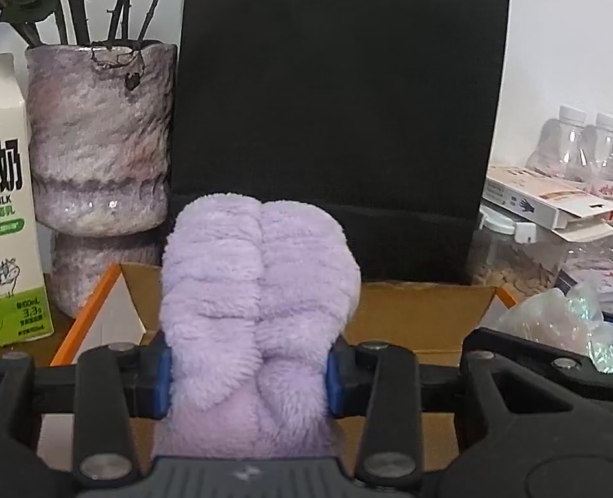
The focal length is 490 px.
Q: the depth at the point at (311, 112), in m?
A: 0.349 m
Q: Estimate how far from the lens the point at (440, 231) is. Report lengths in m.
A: 0.393 m
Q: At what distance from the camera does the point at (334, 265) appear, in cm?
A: 13.6 cm
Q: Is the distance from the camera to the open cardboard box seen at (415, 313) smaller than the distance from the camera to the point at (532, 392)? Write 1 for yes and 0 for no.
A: 0
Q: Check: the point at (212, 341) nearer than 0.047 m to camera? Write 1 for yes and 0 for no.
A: 0
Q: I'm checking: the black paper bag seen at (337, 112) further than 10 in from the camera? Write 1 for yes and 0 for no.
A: 1
